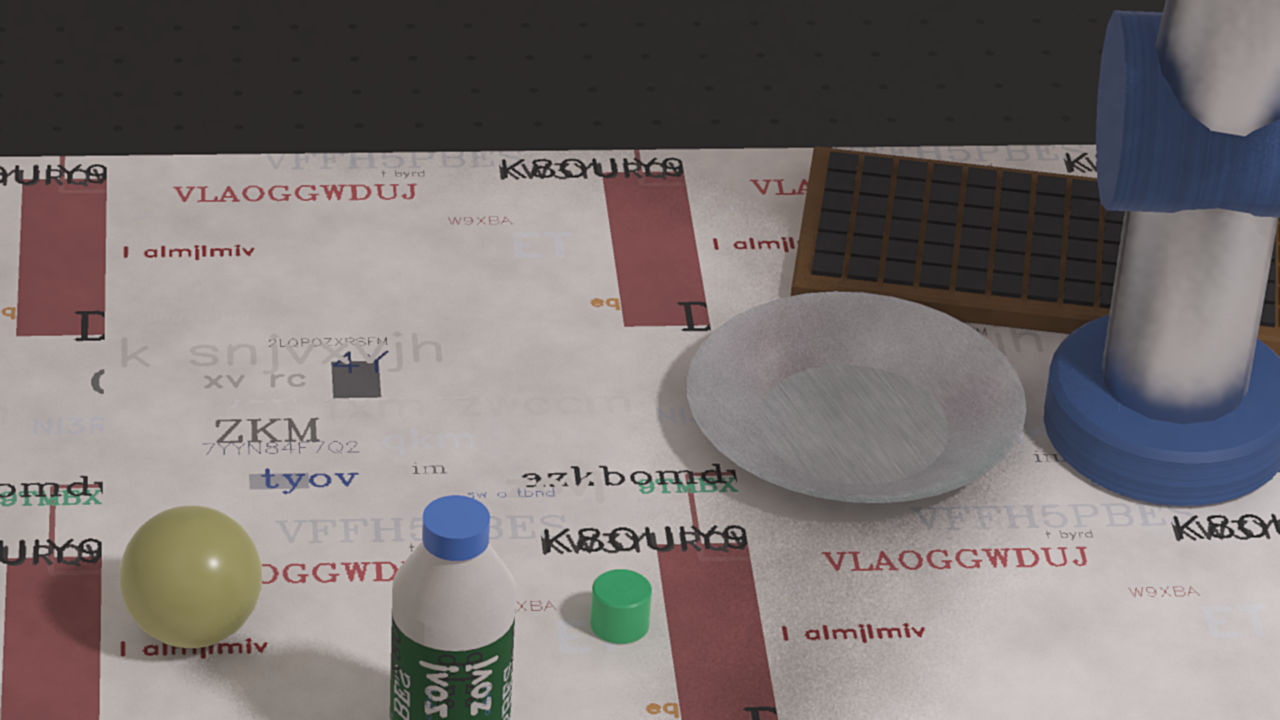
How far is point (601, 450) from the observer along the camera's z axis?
2.113m

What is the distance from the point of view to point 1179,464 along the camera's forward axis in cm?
208.0

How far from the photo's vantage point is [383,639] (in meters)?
1.993

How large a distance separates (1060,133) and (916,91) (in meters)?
0.146

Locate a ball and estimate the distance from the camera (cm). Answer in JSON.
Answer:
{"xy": [190, 576], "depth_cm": 193.8}

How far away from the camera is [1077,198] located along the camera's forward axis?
2.281 m

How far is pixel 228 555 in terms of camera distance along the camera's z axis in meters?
1.946

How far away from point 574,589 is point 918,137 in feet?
6.421

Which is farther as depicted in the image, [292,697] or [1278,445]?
[1278,445]

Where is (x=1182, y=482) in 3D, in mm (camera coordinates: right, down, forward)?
(269, 61, 2087)

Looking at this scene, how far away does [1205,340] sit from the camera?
2066 mm

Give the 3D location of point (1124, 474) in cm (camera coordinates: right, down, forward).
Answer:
(24.1, 5.7, 209.2)

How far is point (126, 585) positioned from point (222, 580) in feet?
0.155

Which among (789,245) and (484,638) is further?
(789,245)

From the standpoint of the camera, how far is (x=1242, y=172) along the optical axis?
1.989 m

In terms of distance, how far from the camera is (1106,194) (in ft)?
6.651

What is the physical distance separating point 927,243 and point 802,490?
0.233 meters

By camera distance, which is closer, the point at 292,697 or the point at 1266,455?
the point at 292,697

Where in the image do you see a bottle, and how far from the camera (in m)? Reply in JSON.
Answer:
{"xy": [452, 620], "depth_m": 1.860}
